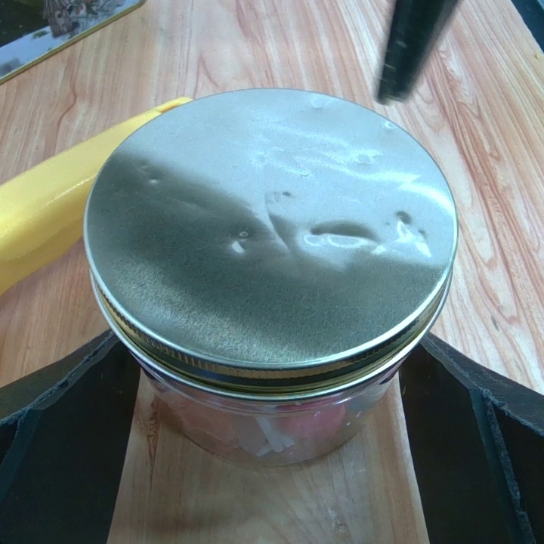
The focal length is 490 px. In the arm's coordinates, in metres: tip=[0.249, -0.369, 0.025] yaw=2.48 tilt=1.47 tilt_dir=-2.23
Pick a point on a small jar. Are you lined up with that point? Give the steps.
Small jar: at (271, 221)
Going straight down, the gripper lands at: (271, 339)
Error right in the image ≈ 0.002 m
Error up in the image ≈ -0.001 m
Image right, in the arm's axes = (cos(yaw), sin(yaw)) = (cos(2.48), sin(2.48)) = (-0.789, 0.614)
Image up, in the arm's axes = (-sin(yaw), cos(yaw)) = (-0.614, -0.789)
Move = error right * image right + error up * image up = 0.002 * (-0.789, 0.614) + (-0.001) * (-0.614, -0.789) = (-0.001, 0.002) m
Goal = tip + move = (0.249, -0.369) + (-0.001, 0.002) = (0.248, -0.367) m
Distance to move = sqrt((-0.001)^2 + 0.002^2) = 0.002 m
Lined up (within 0.02 m)? 0.002 < 0.02, so yes
